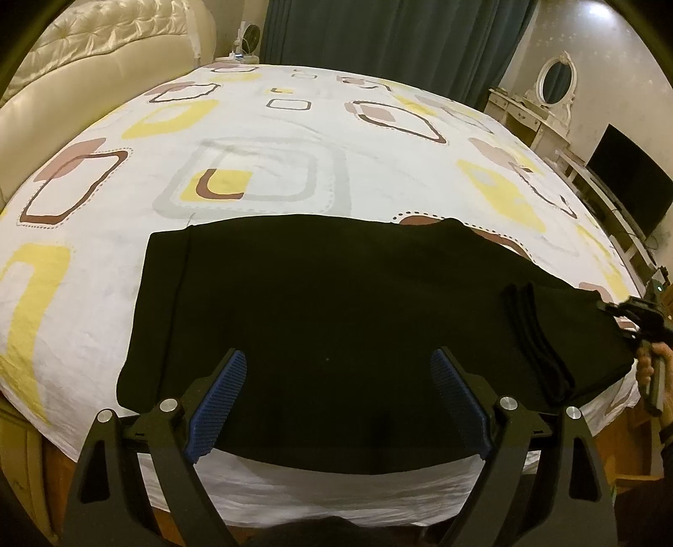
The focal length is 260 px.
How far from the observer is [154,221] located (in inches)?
8.94

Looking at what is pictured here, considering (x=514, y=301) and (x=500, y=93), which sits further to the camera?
(x=500, y=93)

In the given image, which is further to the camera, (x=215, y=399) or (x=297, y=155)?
(x=297, y=155)

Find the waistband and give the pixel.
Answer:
[534, 337]

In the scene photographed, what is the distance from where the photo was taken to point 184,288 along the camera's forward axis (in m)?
0.171

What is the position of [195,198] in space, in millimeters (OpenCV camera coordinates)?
(-169, -97, 260)

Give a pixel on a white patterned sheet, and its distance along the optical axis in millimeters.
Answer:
[269, 139], 375 millimeters

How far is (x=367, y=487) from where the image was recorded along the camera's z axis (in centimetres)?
12.2

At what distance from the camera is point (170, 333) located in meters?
0.151

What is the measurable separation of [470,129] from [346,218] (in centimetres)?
86.1

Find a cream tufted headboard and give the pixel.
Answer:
(84, 63)

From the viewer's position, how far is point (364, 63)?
6.636 feet

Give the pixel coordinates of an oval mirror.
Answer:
[555, 84]

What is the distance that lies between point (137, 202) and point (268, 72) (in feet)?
3.516

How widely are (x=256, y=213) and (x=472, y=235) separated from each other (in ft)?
0.789

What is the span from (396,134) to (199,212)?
1.466ft

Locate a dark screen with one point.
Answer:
(631, 181)

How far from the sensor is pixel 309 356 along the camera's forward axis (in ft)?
0.516

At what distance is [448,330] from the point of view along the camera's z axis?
7.33 inches

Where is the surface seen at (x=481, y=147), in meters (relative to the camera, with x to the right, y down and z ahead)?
(0.426, -0.398, 0.612)

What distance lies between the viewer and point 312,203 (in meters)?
0.281

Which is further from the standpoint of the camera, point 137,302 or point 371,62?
point 371,62
